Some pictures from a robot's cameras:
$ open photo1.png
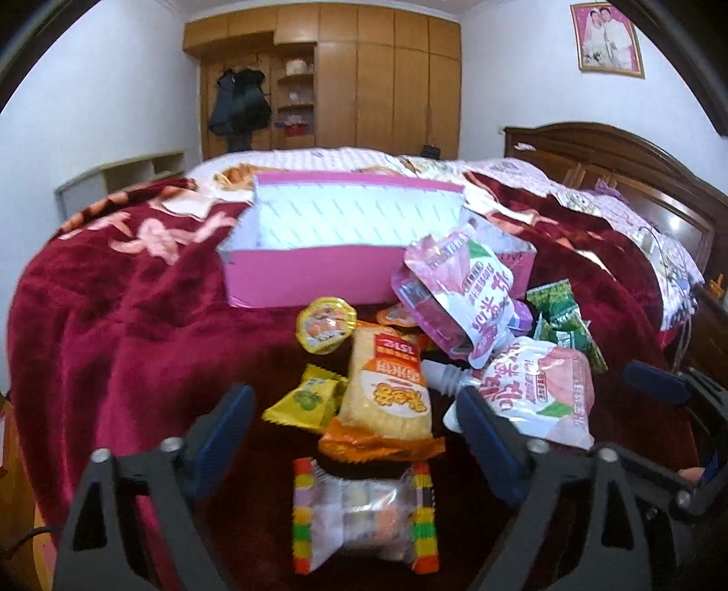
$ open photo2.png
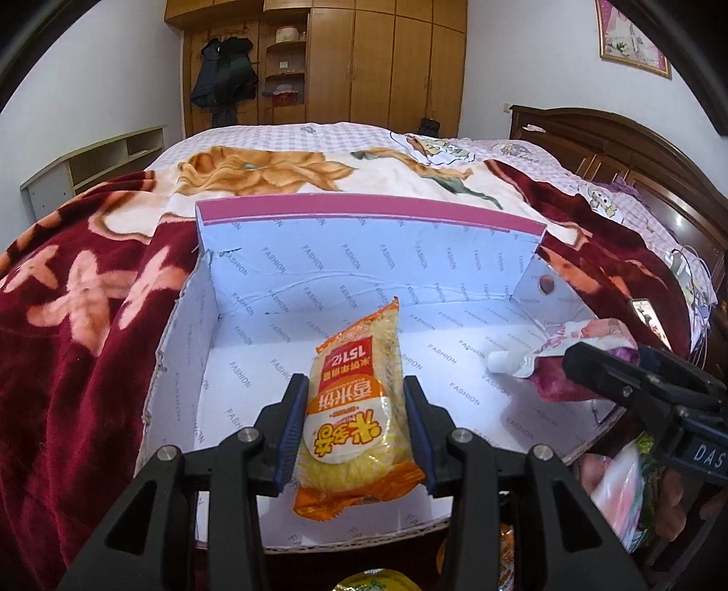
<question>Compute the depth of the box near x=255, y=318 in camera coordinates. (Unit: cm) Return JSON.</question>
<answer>{"value_cm": 20.1}</answer>
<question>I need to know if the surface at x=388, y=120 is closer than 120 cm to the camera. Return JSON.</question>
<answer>{"value": false}</answer>
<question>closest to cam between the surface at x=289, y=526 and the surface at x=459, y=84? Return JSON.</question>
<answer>{"value": "surface at x=289, y=526"}</answer>
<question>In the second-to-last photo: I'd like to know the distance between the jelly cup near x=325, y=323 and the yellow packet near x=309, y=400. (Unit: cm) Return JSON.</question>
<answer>{"value_cm": 5.2}</answer>
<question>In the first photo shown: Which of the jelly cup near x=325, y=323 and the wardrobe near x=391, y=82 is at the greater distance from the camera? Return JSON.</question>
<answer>{"value": "wardrobe"}</answer>
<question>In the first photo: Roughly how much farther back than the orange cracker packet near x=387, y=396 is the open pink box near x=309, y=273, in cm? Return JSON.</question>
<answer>{"value_cm": 7.6}</answer>
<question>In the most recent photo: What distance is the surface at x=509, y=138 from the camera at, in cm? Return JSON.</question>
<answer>{"value_cm": 168.4}</answer>
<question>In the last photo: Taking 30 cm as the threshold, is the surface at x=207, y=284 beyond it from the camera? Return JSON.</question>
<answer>{"value": false}</answer>
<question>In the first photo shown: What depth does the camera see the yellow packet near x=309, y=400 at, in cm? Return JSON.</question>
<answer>{"value_cm": 13.2}</answer>
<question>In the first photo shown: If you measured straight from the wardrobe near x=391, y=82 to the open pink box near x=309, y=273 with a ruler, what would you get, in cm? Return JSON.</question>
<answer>{"value_cm": 311.0}</answer>
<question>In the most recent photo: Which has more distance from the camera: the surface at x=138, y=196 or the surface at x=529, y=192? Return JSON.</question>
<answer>{"value": "surface at x=529, y=192"}</answer>
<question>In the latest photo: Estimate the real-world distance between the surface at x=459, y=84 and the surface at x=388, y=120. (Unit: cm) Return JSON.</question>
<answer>{"value_cm": 94.3}</answer>
